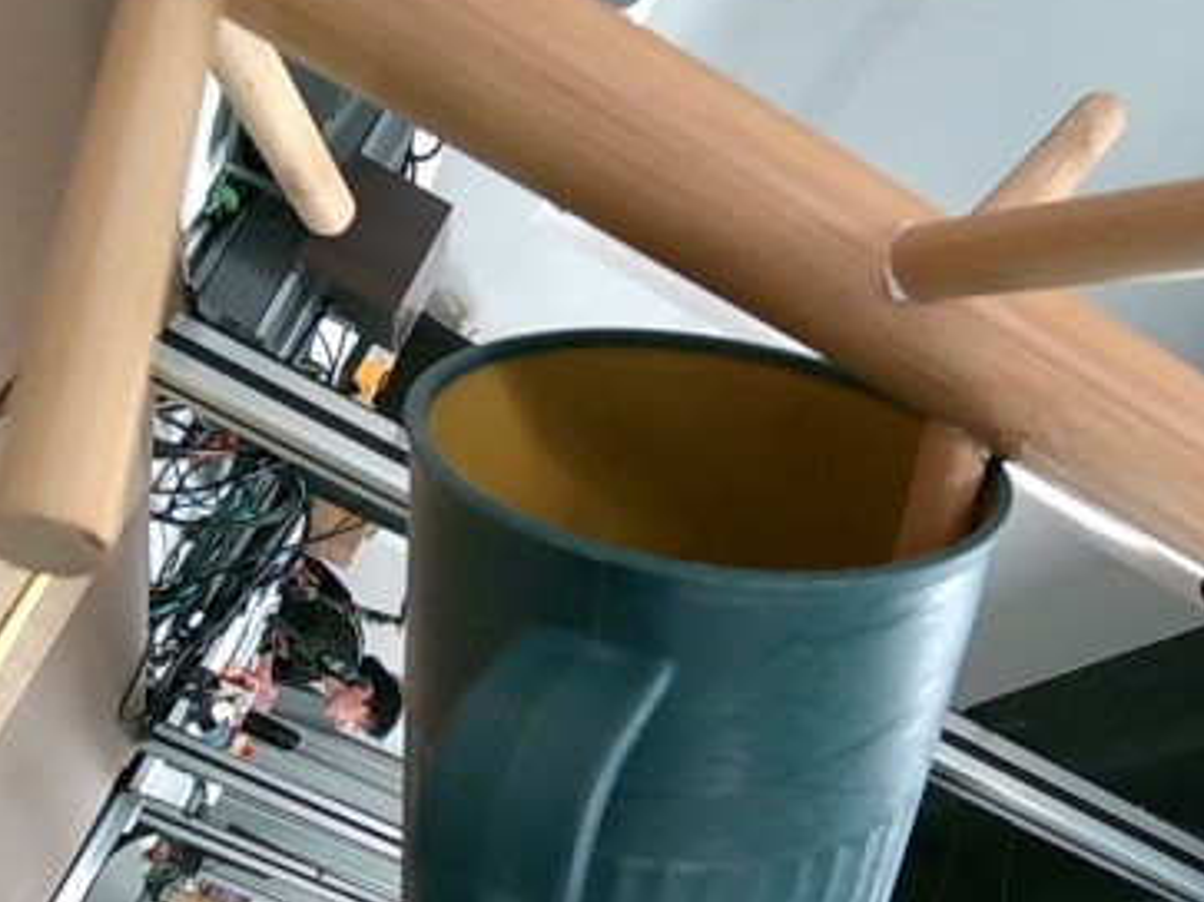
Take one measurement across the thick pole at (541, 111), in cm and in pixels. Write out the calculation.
Real size ≈ 2.2 cm
Edges: (506, 170), (604, 8)
Size in the image = √((604 − 506)² + (170 − 8)²) = 189 px
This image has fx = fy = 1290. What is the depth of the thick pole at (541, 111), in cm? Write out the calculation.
Distance from the camera = focal length × real size / size in the image = 1290 × 2.2 / 189 = 15.0 cm
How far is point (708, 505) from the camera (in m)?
0.203
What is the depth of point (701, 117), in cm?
15.1
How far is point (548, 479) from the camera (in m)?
0.194
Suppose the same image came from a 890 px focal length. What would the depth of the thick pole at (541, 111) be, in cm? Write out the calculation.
Distance from the camera = focal length × real size / size in the image = 890 × 2.2 / 189 = 10.4 cm
